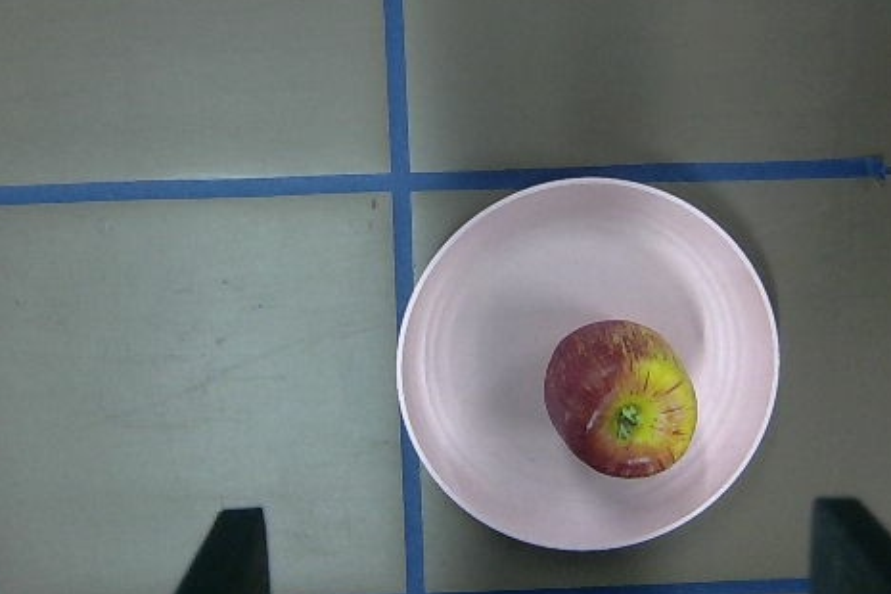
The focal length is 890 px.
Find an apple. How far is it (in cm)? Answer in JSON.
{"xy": [617, 386], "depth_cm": 41.1}
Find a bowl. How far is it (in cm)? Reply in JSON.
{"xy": [566, 255], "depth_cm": 46.9}
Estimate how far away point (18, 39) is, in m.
0.454
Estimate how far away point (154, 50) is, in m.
0.457
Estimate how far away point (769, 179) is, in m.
0.473
